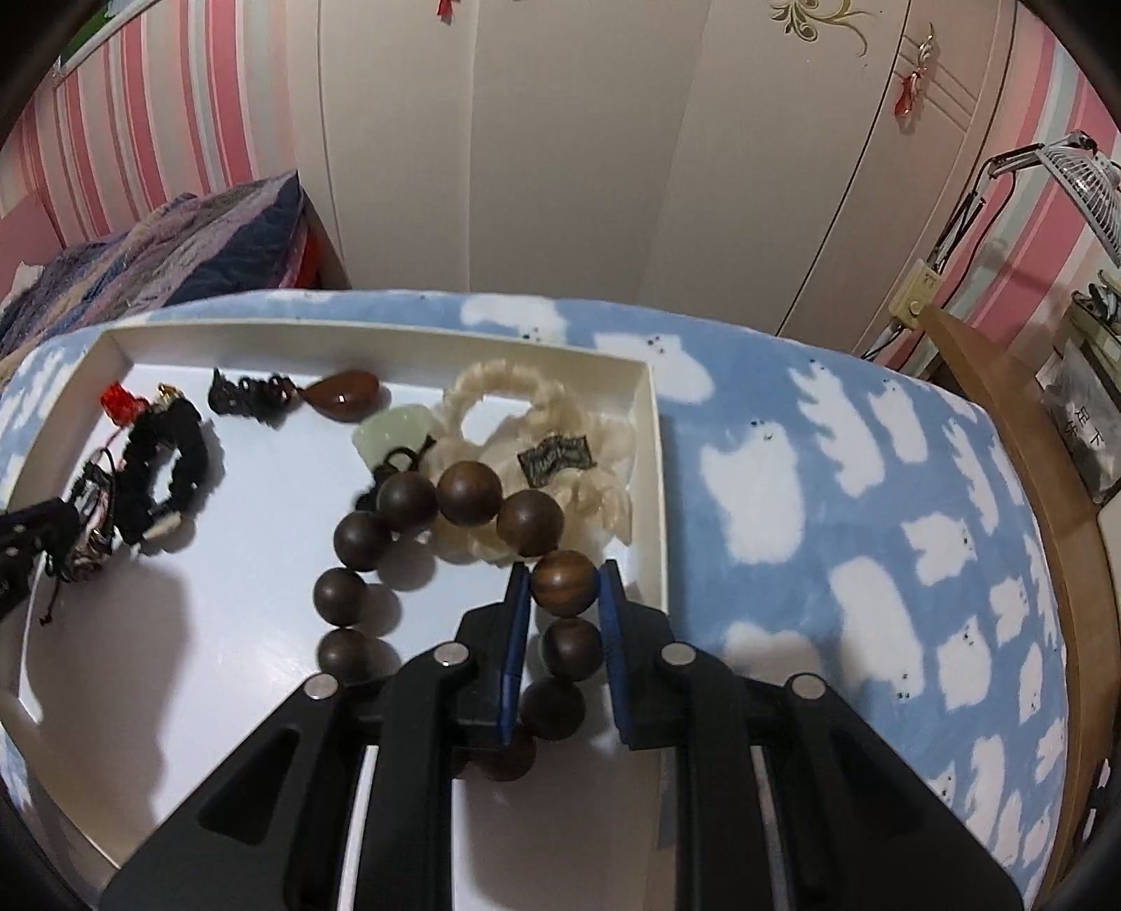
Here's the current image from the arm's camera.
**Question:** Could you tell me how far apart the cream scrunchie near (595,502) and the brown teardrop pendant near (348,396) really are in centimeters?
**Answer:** 11.2

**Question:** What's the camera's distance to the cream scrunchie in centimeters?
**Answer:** 14.8

